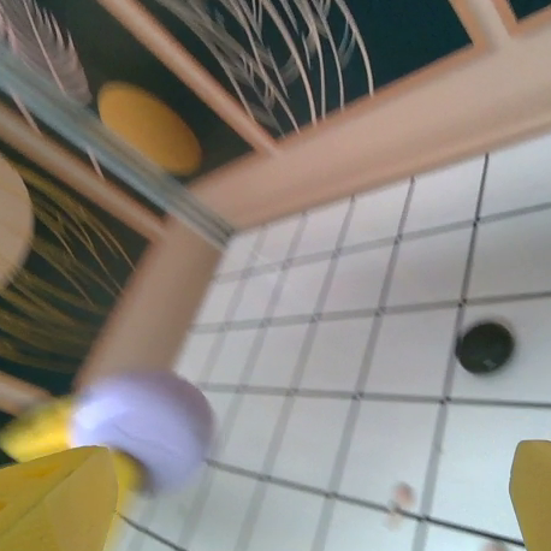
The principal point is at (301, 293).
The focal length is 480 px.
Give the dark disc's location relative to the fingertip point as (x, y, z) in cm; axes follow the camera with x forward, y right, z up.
30.9, 15.4, -1.0
